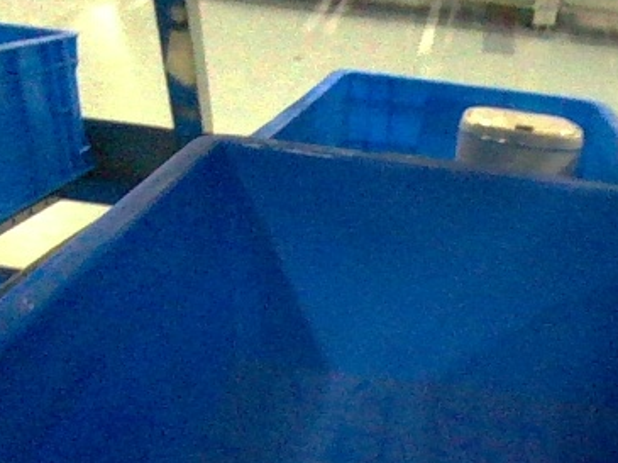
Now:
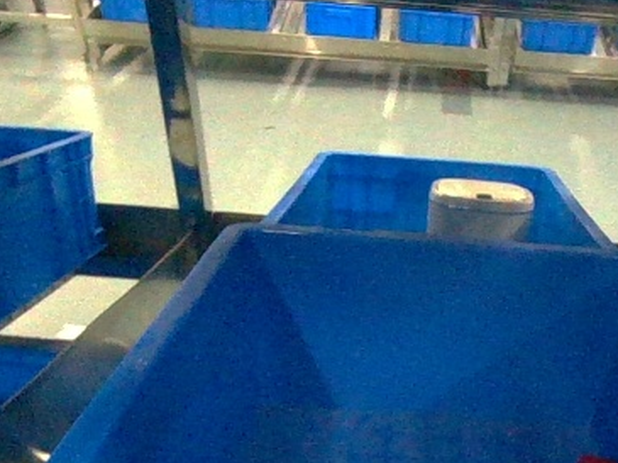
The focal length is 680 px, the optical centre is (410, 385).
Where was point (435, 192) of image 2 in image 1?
[467, 120]
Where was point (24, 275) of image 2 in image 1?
out of view
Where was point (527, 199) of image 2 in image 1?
[575, 134]
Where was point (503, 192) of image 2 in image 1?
[547, 125]
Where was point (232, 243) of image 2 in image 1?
[200, 155]
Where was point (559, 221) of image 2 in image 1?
[613, 161]
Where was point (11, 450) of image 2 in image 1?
out of view
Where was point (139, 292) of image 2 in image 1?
hidden
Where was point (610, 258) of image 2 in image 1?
out of view
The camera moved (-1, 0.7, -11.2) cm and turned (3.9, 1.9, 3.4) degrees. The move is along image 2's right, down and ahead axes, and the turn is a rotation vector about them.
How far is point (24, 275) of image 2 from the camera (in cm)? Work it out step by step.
Same point in image 1: out of view, so can't triangulate
Depth ≈ 82.1 cm
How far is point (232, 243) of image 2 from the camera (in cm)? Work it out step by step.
Same point in image 1: (200, 155)
Lens distortion: small
With the camera's turn undone = (200, 155) rotated by (-3.9, -1.9, -3.4) degrees = (168, 217)
Shift in x = 168 − 232 = -64 px
Pixels from centre = 168 − 410 = -242 px
Depth = (focal length × move right − pixels from centre × move ahead) ÷ shift = (680 × (-1) − (-242) × (-11.2)) ÷ (-64) = (-680 − 2710.4) ÷ (-64) = -3390.4 ÷ (-64) = 53.0 cm
